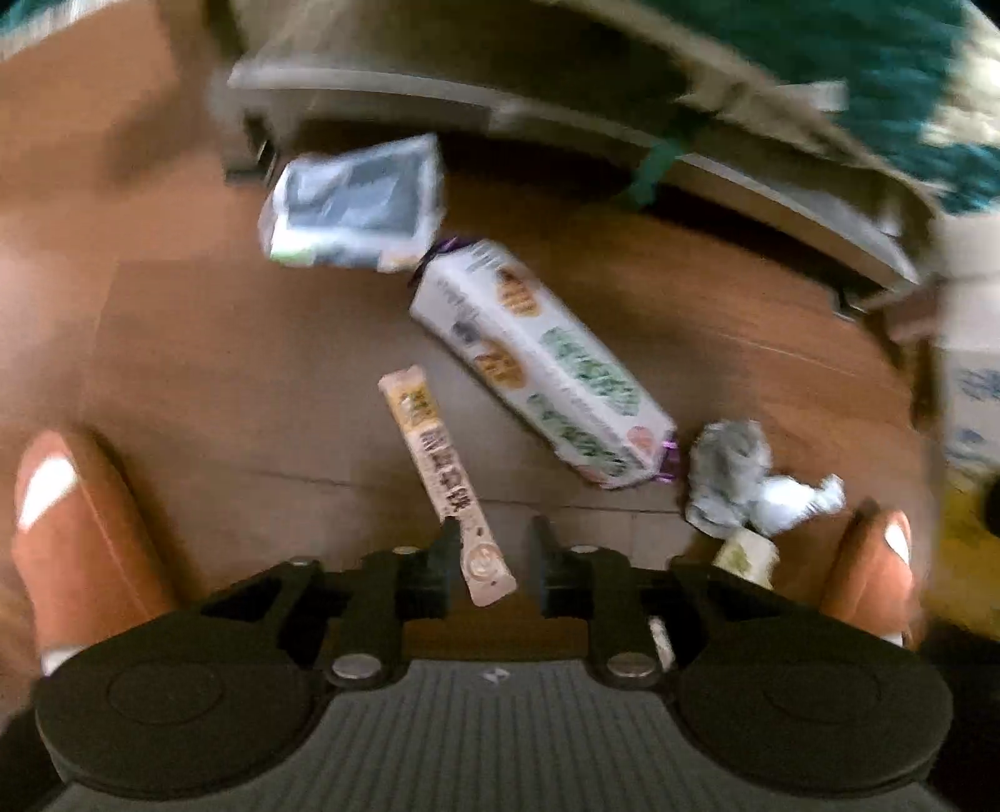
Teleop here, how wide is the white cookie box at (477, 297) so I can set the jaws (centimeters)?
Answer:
6.6cm
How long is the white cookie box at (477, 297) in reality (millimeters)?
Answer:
181mm
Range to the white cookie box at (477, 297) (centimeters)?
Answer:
25.4cm
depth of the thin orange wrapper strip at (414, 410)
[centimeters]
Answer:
29.0cm
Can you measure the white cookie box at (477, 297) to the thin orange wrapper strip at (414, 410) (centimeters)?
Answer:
8.2cm
